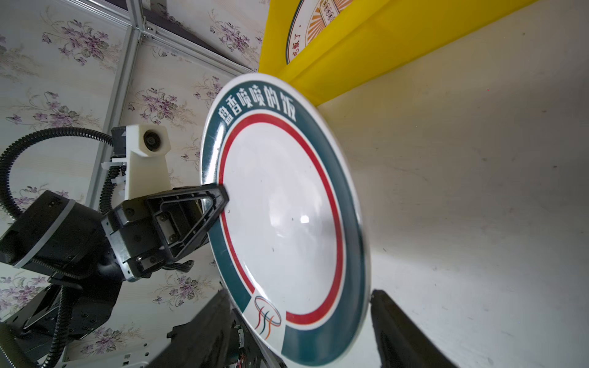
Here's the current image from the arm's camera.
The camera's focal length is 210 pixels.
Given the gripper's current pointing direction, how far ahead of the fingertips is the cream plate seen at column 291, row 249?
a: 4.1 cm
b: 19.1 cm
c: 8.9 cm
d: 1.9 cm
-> a
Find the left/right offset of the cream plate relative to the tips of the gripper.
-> 0.3 cm left
